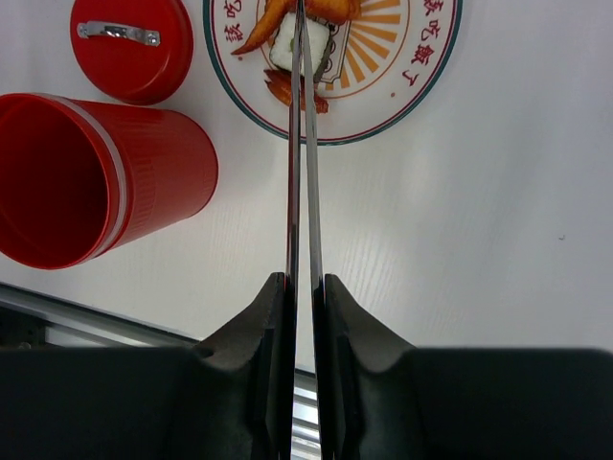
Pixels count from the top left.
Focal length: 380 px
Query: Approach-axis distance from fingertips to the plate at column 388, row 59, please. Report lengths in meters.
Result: 0.220 meters
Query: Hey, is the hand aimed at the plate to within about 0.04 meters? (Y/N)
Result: N
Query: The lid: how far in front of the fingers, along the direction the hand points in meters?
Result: 0.244 meters
